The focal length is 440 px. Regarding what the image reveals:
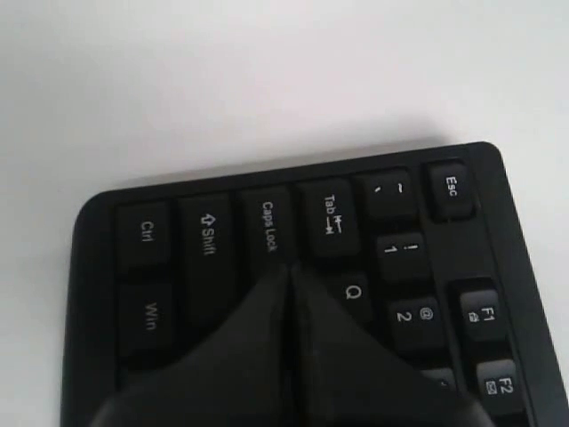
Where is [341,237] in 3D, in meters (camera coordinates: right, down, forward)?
(0.018, 0.013, 0.135)

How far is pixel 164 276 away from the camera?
0.440 feet

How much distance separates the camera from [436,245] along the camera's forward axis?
5.37 inches

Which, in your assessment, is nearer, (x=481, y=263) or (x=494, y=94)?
(x=481, y=263)

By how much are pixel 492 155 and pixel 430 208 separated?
0.095 ft

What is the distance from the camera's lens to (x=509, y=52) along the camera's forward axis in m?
0.175

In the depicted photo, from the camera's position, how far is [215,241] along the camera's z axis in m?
0.136

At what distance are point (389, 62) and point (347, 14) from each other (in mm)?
27

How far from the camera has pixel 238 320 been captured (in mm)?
84

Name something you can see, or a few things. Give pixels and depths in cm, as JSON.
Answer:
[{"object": "keyboard", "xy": [400, 250], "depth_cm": 13.4}]

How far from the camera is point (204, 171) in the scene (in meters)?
0.160

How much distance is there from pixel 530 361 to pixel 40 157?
0.570 feet

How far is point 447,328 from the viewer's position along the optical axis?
12.9 cm

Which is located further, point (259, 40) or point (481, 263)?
point (259, 40)

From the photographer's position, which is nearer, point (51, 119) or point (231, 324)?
point (231, 324)

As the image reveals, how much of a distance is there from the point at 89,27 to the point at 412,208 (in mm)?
142

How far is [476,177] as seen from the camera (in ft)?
0.467

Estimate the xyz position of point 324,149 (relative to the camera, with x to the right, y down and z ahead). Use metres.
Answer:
(0.015, -0.017, 0.163)
